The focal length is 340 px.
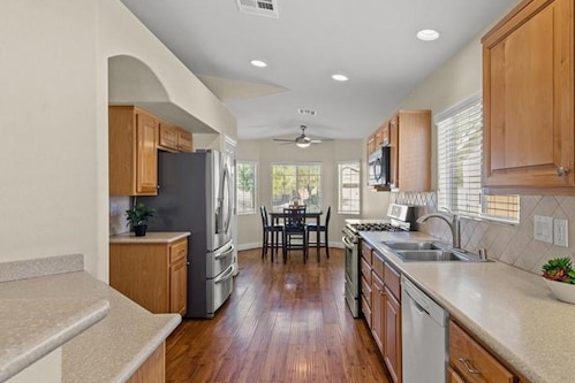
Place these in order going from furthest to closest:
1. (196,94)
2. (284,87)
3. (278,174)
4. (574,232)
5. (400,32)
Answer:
(278,174)
(284,87)
(196,94)
(400,32)
(574,232)

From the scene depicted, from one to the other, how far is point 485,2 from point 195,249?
326 centimetres

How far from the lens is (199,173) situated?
12.1 feet

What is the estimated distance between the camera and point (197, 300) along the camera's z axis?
3.67 m

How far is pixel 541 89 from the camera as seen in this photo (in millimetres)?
1169

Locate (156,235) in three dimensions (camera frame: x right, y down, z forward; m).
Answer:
(-1.28, 0.43, 3.50)

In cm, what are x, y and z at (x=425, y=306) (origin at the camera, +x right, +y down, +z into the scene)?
(64, 53, 154)

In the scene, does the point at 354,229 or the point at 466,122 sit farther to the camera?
the point at 354,229

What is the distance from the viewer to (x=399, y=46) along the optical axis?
9.16ft

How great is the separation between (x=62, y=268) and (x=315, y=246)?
601cm

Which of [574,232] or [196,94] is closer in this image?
[574,232]

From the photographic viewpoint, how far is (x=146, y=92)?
9.85 feet

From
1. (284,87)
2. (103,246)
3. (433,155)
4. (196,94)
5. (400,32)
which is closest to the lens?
(103,246)

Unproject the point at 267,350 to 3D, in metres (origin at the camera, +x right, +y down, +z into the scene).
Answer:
(-0.15, 1.33, 2.88)

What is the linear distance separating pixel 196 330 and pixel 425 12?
3294mm

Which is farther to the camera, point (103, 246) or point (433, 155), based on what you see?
point (433, 155)

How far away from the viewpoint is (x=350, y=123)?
20.7 ft

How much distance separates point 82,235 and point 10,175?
16.6 inches

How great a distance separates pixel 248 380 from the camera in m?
2.43

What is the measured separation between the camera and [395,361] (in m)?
2.10

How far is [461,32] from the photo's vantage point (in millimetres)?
2377

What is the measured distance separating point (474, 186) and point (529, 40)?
1393 millimetres

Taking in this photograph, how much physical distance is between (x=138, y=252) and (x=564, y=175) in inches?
126
